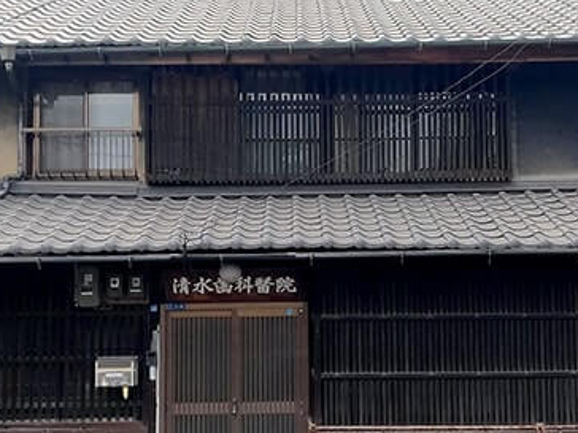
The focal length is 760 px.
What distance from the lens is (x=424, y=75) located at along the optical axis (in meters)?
10.5

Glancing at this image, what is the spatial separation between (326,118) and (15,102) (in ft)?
13.7

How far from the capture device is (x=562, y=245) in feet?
27.4

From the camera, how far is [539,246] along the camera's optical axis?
8.34m

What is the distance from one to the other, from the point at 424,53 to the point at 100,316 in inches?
209

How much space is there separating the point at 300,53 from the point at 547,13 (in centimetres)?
419

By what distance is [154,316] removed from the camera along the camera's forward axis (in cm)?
934

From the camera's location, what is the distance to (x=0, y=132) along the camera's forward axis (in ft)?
34.0

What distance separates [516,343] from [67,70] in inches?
269

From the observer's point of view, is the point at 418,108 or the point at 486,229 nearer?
the point at 486,229

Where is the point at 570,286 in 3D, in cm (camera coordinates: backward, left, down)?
(-913, -342, 85)

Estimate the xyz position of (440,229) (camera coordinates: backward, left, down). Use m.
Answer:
(-8.87, -1.78, 0.15)

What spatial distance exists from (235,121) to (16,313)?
372 cm

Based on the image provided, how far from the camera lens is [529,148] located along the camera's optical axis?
1027cm

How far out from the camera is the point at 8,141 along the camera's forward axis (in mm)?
10340

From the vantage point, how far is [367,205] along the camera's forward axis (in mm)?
9779

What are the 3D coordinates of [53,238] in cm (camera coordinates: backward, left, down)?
(-868, 266, 25)

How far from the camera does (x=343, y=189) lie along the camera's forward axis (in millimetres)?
10233

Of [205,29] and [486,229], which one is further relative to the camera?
[205,29]

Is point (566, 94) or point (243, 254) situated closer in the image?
point (243, 254)

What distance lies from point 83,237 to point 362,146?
389cm
